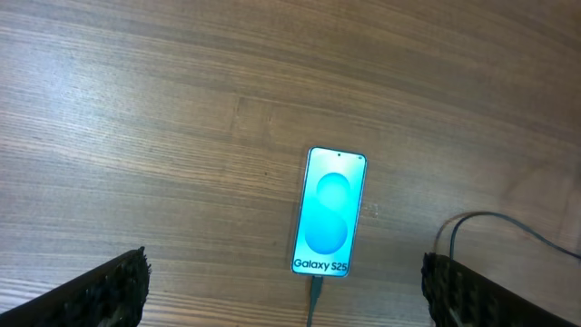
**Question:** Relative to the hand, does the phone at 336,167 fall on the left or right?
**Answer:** Right

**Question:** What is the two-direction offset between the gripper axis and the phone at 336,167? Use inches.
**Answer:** Right by 2.0 inches, then down by 3.2 inches

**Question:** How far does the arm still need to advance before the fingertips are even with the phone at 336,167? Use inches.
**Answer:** 9.1 inches

